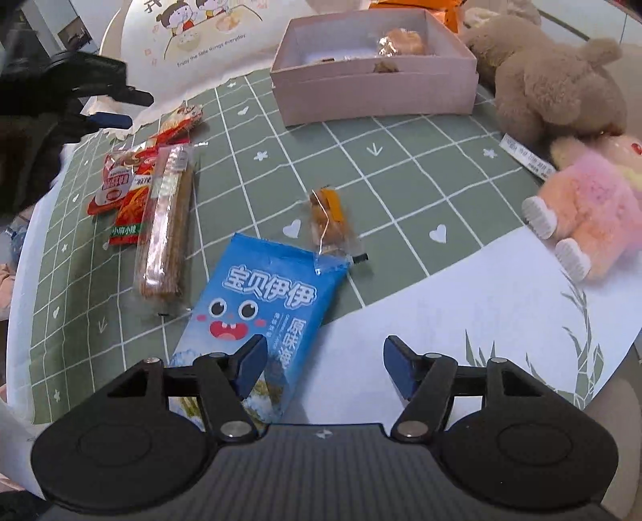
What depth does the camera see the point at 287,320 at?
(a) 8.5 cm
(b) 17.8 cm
b
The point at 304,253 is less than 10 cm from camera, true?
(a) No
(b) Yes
a
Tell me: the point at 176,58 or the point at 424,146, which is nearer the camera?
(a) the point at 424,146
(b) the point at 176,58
a
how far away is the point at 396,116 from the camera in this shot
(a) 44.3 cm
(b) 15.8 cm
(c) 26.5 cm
c
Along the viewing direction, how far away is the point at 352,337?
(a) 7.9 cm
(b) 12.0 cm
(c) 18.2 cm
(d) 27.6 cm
c
